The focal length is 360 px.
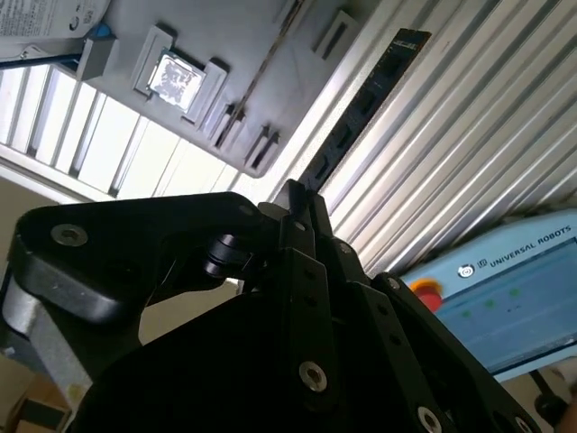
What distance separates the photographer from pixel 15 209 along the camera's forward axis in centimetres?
36.5

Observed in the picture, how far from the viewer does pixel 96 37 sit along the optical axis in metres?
0.254

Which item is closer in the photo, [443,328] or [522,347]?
[443,328]

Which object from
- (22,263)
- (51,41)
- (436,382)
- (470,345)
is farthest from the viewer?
(470,345)

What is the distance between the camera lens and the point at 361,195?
0.359 m

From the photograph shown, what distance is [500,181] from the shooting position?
13.92 inches

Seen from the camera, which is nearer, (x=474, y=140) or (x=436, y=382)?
(x=436, y=382)

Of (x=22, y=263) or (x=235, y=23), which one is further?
(x=235, y=23)

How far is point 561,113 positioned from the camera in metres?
0.321

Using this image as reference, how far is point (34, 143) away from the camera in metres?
0.328

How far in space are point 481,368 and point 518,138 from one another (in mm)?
316

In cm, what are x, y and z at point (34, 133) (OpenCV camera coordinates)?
(-23.2, -7.5, 32.3)

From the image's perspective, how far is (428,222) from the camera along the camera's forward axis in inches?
14.83

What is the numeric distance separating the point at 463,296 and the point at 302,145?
0.243 meters

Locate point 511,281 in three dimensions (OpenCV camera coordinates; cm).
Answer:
(24.0, 7.1, 37.9)

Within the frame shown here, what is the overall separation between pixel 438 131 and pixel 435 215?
3.58 inches

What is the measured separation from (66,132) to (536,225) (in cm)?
45.3

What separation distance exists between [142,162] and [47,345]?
298 mm

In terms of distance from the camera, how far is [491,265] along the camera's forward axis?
36.4cm

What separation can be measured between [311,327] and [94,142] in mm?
327

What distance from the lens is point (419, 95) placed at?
31.1 cm

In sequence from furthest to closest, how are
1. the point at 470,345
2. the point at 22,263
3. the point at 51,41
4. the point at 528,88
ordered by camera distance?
the point at 470,345, the point at 528,88, the point at 51,41, the point at 22,263

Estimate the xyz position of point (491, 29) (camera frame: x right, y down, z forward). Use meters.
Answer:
(0.165, -0.151, 0.286)
